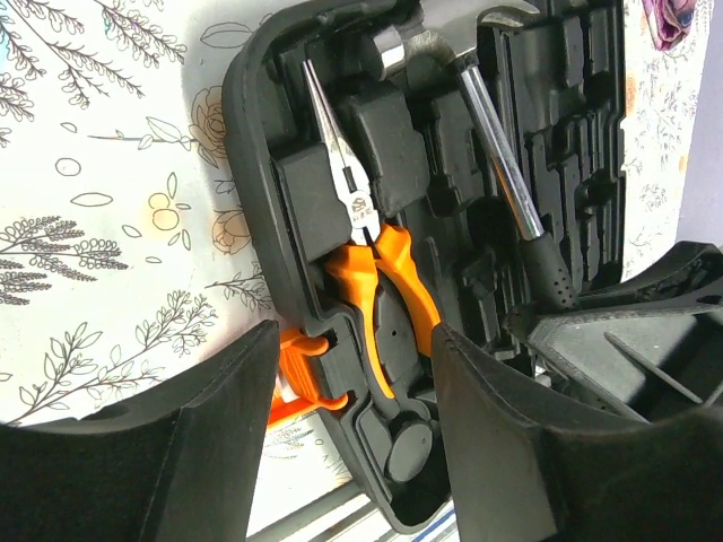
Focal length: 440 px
With respect to the pliers @ x=377, y=247, the case @ x=554, y=73 is positioned to the right in the frame.
Going from the hammer @ x=443, y=42 to the handle @ x=353, y=265 in camera left/right, up/down and forward/back terms: 3.7 centimeters left, 9.3 centimeters down and 0.2 centimeters back.
Sliding the pliers @ x=377, y=247 over to the hammer @ x=443, y=42 would move it in the image in this vertical direction: up.
Looking at the image, the handle @ x=353, y=265 is positioned relative to the case @ x=554, y=73 in this vertical direction: down.
